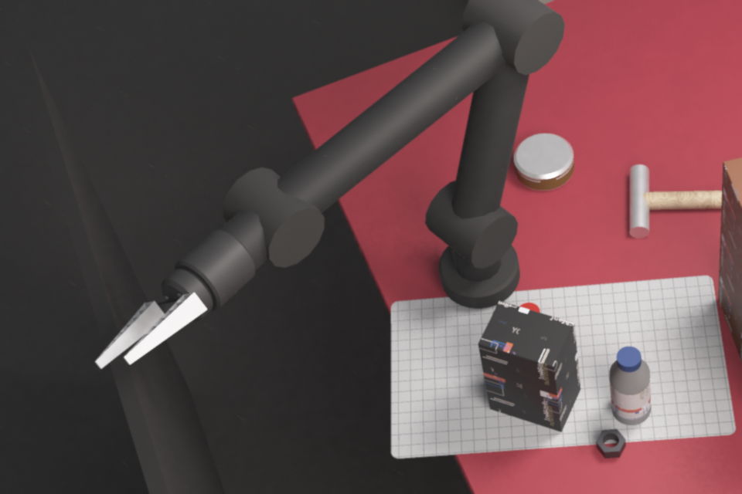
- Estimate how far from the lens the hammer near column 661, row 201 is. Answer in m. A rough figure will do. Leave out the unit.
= 2.2
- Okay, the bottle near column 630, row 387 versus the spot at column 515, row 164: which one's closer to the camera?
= bottle near column 630, row 387
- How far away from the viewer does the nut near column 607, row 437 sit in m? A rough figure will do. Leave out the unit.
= 2.0
